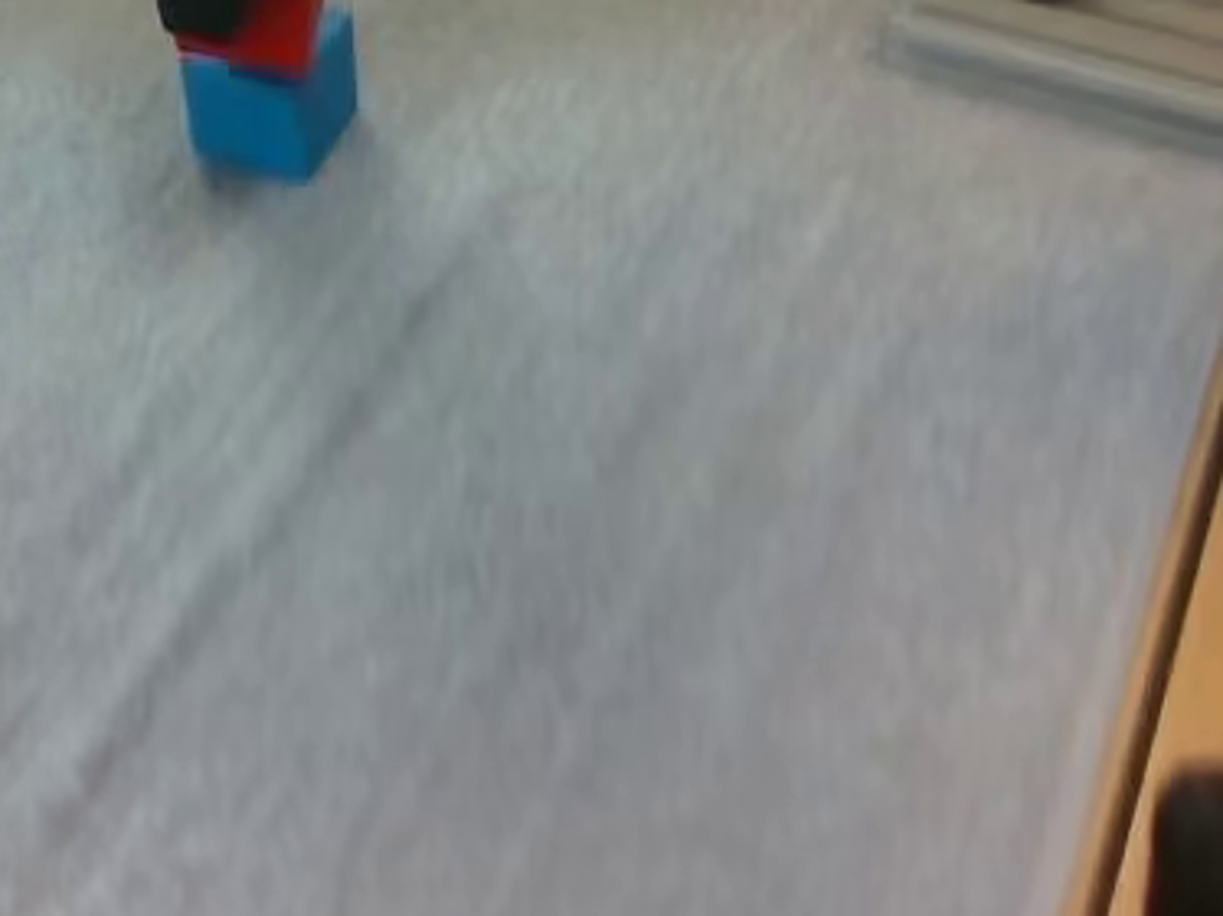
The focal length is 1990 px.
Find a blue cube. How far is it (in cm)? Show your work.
Pixel: (266, 125)
Endpoints: (184, 94), (354, 94)
Apparent span = 354 - 184 = 170 px
Actual span ≈ 5.1 cm
Depth = focal length * actual span / apparent span = 1990 * 5.1 / 170 = 59.7 cm
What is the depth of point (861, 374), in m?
0.532
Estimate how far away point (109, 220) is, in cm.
59.1
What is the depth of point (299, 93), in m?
0.579
